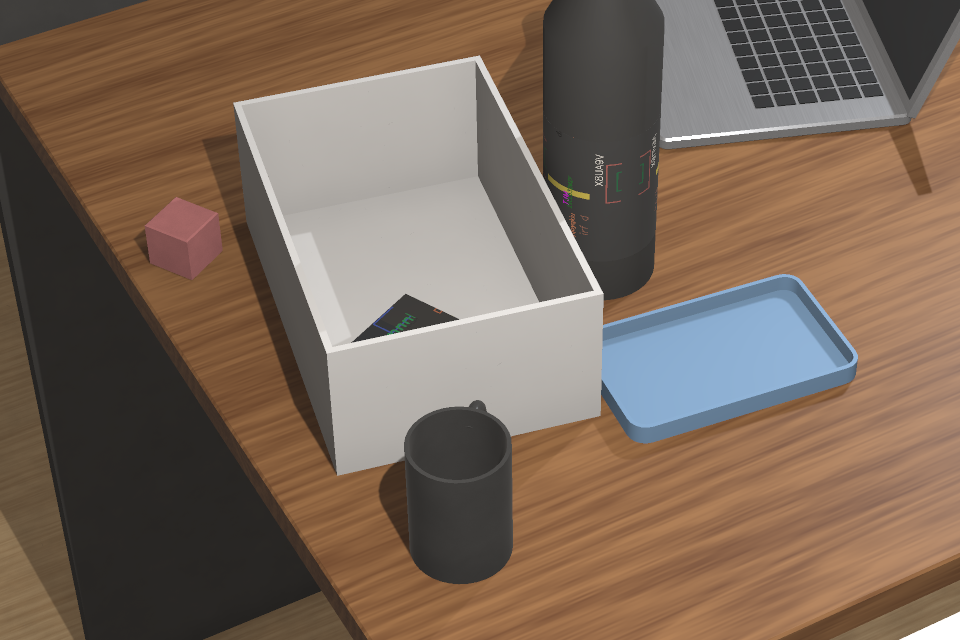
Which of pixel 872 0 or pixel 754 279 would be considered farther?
pixel 872 0

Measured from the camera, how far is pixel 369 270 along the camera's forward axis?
182.0 cm

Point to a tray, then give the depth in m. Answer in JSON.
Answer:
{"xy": [721, 358], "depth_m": 1.738}

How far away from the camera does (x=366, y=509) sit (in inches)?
64.30

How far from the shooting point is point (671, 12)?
2.06 meters

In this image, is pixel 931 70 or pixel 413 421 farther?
pixel 931 70

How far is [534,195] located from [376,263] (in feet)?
0.53

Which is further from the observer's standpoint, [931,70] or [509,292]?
[931,70]

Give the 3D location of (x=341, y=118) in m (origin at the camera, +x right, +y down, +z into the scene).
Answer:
(-0.110, -0.159, 1.826)

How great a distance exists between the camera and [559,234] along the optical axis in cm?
168.3

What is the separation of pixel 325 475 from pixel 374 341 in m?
0.13

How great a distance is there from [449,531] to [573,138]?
0.33 m

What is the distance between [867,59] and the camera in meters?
2.00

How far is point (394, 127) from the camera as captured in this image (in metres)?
1.85

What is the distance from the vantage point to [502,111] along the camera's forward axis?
1.78m

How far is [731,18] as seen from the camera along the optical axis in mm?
2051

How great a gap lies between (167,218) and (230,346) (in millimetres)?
125

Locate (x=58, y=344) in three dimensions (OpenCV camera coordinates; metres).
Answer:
(-0.421, 0.024, 2.306)
